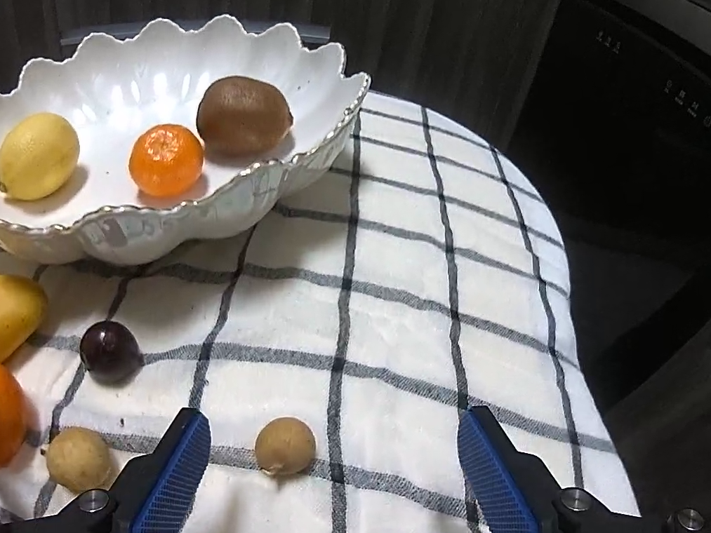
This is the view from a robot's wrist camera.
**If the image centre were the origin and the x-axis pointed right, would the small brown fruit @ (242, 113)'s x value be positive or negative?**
negative

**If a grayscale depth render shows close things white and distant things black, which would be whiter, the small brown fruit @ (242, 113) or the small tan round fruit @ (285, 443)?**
the small tan round fruit

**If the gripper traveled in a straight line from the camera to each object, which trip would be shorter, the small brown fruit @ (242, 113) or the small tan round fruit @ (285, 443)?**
the small tan round fruit

